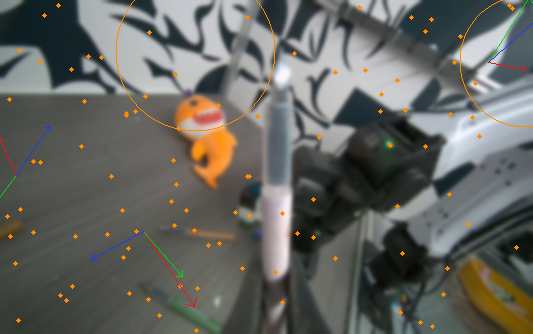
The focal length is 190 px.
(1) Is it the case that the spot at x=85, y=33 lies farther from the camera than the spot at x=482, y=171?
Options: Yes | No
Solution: Yes
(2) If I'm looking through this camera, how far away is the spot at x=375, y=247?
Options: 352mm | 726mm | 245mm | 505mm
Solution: 505mm
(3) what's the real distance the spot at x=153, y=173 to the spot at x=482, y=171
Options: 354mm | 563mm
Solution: 563mm
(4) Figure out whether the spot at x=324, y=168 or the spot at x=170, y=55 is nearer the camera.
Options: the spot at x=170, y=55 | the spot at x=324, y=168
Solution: the spot at x=324, y=168
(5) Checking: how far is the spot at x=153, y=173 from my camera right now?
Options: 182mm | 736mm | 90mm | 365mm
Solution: 365mm
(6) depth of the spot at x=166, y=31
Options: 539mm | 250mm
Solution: 539mm
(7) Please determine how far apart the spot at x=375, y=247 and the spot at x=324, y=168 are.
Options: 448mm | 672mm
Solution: 448mm
